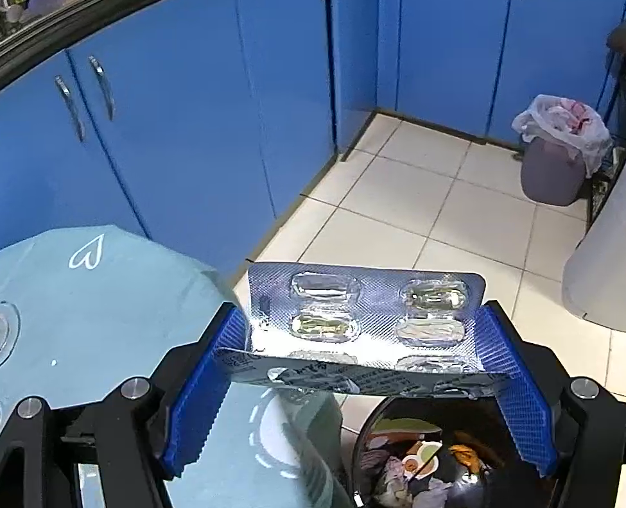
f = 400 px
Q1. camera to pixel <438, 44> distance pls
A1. 117.2 cm

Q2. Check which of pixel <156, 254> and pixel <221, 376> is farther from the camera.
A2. pixel <156, 254>

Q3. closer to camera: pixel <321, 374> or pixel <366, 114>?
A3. pixel <321, 374>

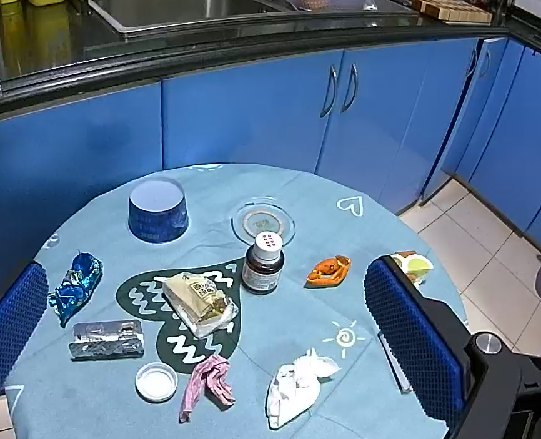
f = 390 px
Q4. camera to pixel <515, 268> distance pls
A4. 137.8 cm

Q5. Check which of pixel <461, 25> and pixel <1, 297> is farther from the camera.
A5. pixel <461, 25>

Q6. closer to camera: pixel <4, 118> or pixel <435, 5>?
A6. pixel <4, 118>

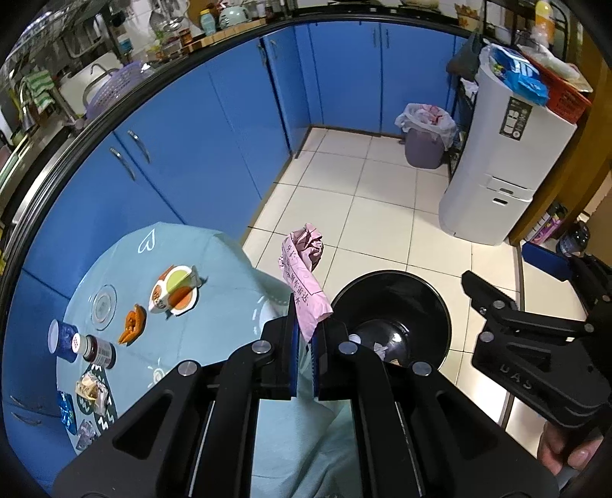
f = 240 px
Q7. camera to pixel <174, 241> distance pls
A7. 33.3 cm

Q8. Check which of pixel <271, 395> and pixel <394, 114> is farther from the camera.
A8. pixel <394, 114>

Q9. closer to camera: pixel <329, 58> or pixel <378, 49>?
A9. pixel <378, 49>

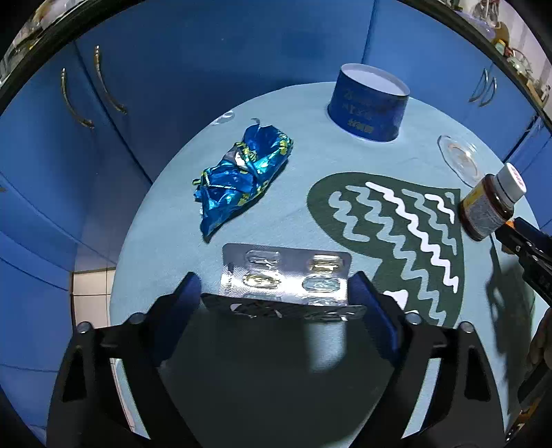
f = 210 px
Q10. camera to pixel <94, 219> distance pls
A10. 37.4 cm

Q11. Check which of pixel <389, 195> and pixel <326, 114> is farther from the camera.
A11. pixel <326, 114>

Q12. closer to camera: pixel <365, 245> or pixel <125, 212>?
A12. pixel <365, 245>

